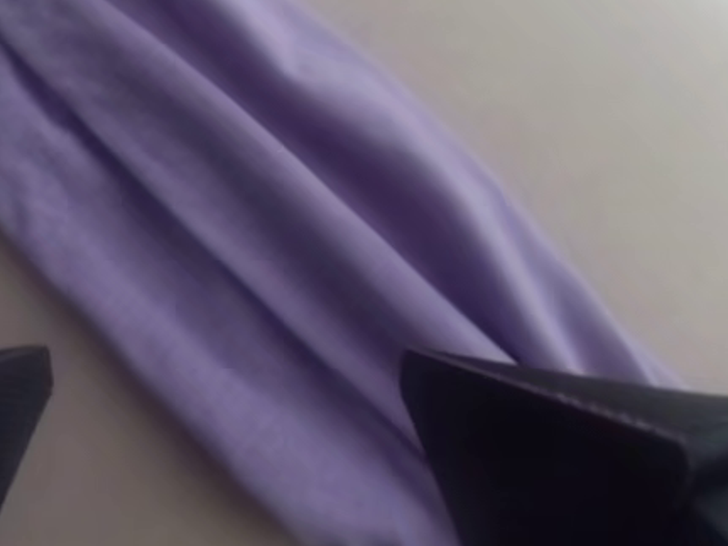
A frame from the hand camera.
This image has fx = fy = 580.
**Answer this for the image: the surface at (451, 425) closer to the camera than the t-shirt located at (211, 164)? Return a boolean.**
true

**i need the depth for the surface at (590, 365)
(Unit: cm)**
20.8 cm

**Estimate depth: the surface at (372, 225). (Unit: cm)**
20.0 cm

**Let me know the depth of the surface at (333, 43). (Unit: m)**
0.221 m

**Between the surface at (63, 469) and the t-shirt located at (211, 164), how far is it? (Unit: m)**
0.134 m

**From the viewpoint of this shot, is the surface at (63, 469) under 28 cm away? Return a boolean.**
true

